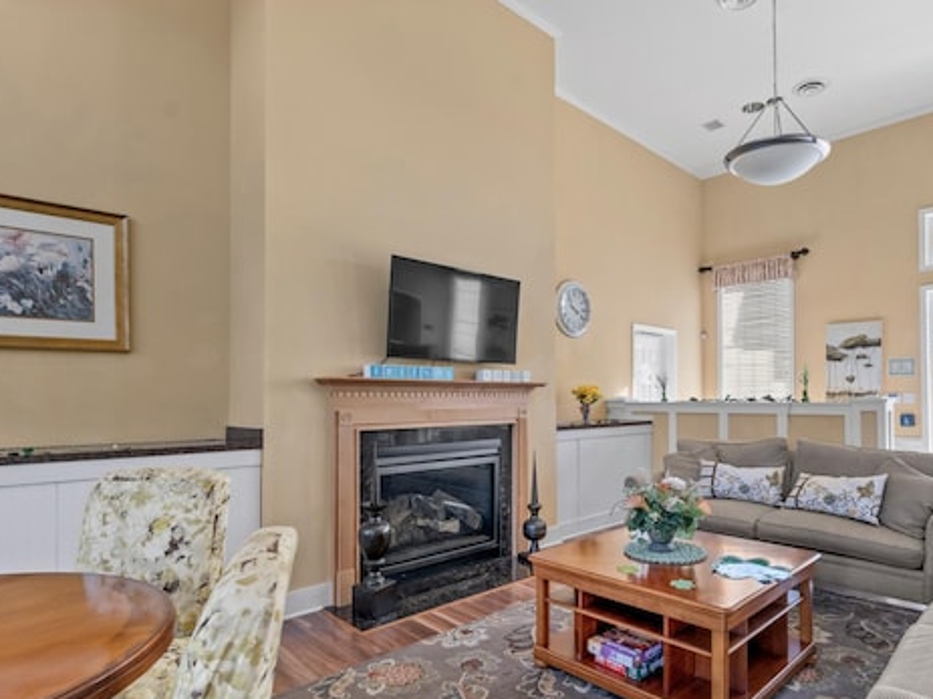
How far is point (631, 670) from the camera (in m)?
2.331
